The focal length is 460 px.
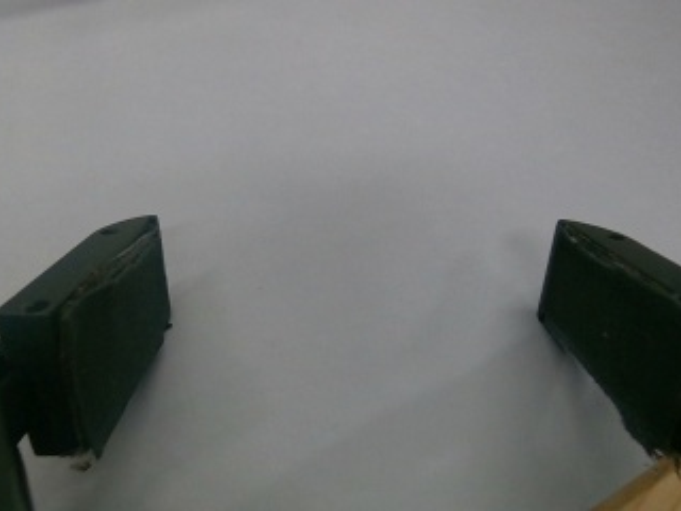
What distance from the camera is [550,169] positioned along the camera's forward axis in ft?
0.44

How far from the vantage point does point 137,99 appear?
14.3 centimetres

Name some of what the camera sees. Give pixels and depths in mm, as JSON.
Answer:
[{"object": "mat", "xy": [333, 160], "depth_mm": 132}]

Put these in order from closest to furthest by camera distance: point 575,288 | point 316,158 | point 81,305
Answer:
point 81,305, point 575,288, point 316,158

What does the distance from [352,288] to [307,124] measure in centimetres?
5.8

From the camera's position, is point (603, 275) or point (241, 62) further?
point (241, 62)

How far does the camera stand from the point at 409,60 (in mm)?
160

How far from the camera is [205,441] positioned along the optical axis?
0.09 m

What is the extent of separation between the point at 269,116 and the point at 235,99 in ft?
0.04

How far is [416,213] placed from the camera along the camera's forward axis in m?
0.12

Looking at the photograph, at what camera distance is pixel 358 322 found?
10.5 centimetres

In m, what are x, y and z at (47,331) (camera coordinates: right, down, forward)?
(-0.037, 0.010, 0.057)

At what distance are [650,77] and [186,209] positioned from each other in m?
0.16

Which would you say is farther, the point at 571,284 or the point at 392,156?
the point at 392,156

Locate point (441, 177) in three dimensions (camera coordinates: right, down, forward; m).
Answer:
(0.028, -0.022, 0.131)

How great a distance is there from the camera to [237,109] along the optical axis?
14.2cm

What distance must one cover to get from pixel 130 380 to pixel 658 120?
16.8 centimetres

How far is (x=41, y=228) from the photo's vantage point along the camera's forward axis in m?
0.12
